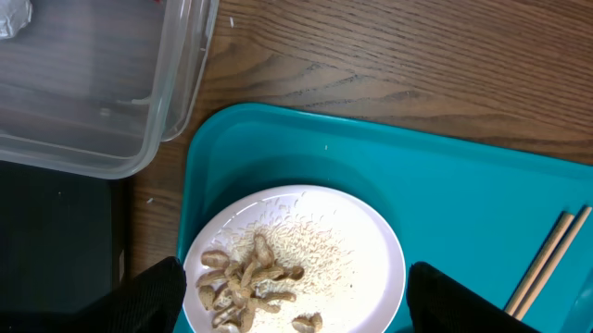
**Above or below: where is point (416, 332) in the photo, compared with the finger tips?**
Below.

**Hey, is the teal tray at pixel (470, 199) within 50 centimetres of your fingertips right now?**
Yes.

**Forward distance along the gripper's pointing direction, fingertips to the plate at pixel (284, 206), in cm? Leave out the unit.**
13.2

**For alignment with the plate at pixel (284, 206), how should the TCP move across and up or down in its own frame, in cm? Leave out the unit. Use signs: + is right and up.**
-1.0, -6.2

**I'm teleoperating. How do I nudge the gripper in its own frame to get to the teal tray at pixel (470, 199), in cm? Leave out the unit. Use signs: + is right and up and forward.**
15.3, -7.0, 15.6

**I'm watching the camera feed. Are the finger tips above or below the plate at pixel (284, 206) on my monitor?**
Below.

